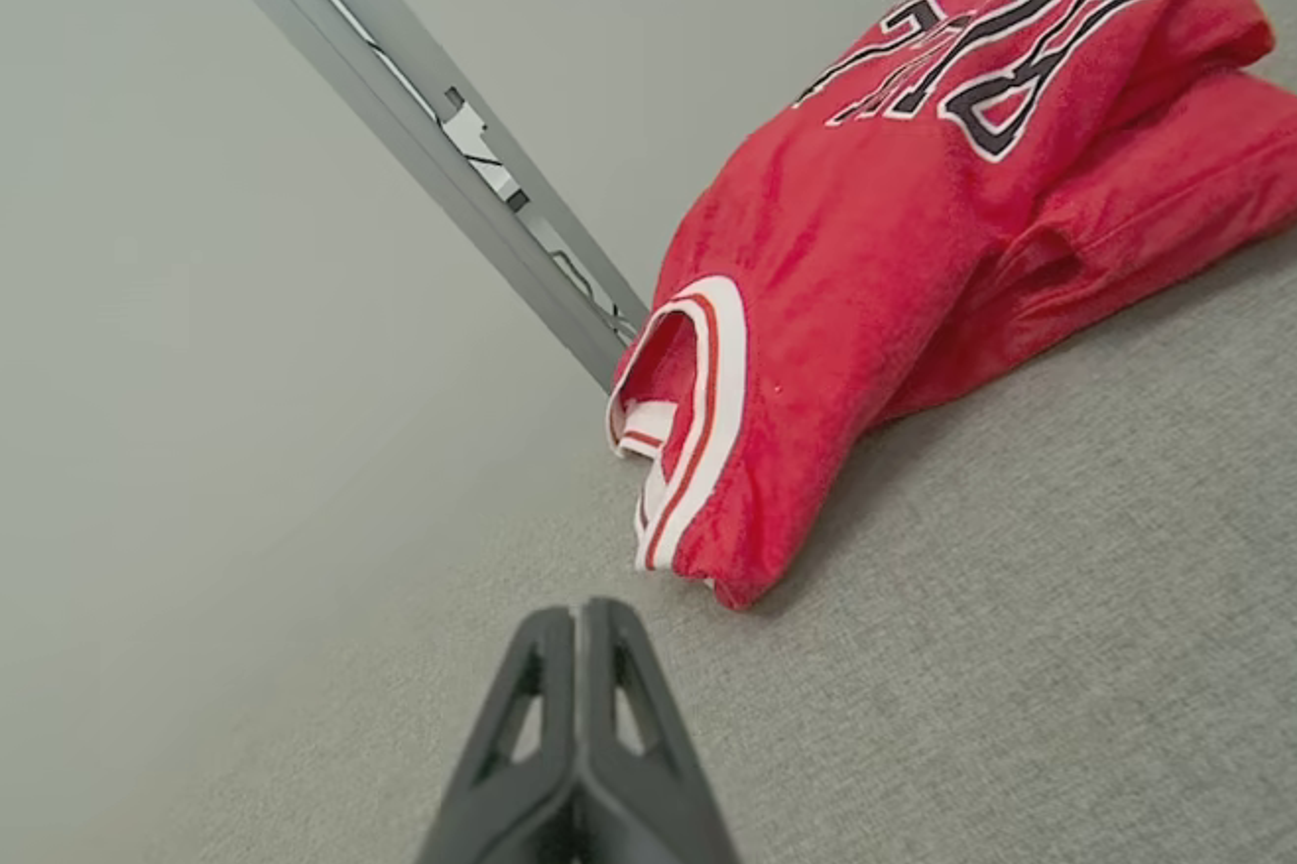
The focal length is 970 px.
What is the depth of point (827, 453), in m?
0.255
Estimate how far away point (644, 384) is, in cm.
39.2
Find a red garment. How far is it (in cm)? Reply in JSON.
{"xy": [1026, 156], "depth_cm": 25.1}
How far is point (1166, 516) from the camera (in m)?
0.205
